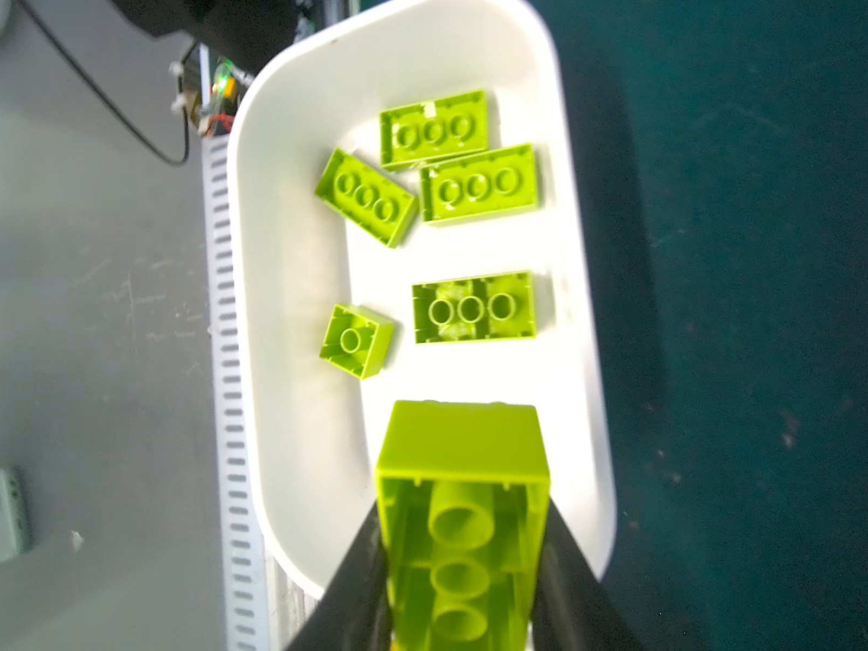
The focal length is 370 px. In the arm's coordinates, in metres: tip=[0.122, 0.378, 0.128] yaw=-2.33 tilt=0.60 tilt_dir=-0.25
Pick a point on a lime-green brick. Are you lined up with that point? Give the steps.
Lime-green brick: at (461, 464)
Spot straight below the gripper: (447, 512)
Gap right in the image ~ 0.010 m
Gap up in the image ~ 0.020 m
Image right, in the arm's axes = (cos(yaw), sin(yaw)) = (cos(-2.33), sin(-2.33)) = (-0.688, -0.725)
Image up, in the arm's axes = (-sin(yaw), cos(yaw)) = (0.725, -0.688)
Move = gap right * image right + gap up * image up = 0.010 * (-0.688, -0.725) + 0.020 * (0.725, -0.688) = (0.008, -0.021) m
Target = tip + move = (0.122, 0.378) + (0.008, -0.021) = (0.130, 0.357) m
Length of the move = sqrt(0.008**2 + (-0.021)**2) = 0.022 m
Lined up (within 0.02 m)? 0.022 >= 0.02, so no
